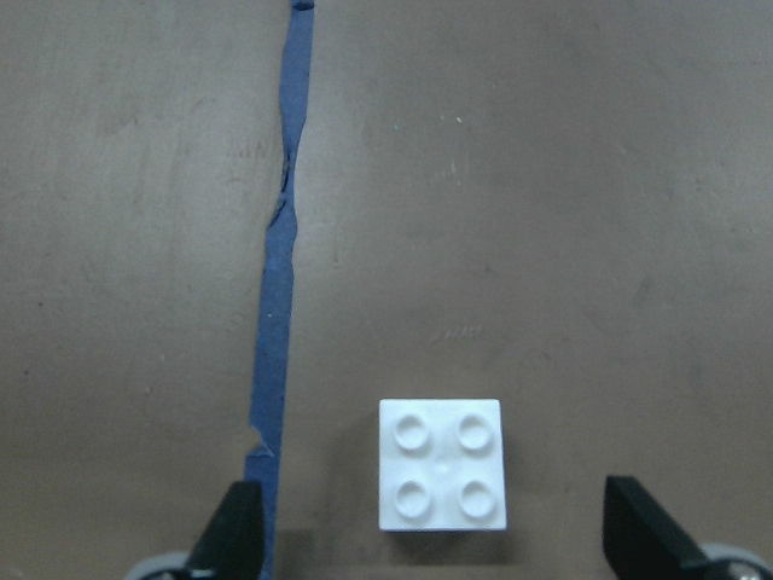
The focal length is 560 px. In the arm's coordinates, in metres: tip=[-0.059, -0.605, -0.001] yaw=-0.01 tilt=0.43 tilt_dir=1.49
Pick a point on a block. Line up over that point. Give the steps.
Block: pixel (441, 471)
Where the gripper would land: (430, 492)
Offset right in the picture ≈ 0.002 m
Offset up in the picture ≈ 0.006 m
Picture right, in the arm's axes = (cos(yaw), sin(yaw)) = (cos(-0.01), sin(-0.01)) = (1.000, -0.010)
Picture up, in the arm's axes = (-sin(yaw), cos(yaw)) = (0.010, 1.000)
Move = offset right × picture right + offset up × picture up = 0.002 × (1.000, -0.010) + 0.006 × (0.010, 1.000) = (0.002, 0.006) m
Goal = tip + move = (-0.059, -0.605) + (0.002, 0.006) = (-0.057, -0.599) m
Length of the move = √(0.002² + 0.006²) = 0.006 m
Already lined up (within 0.02 m)? 0.006 < 0.02, so yes
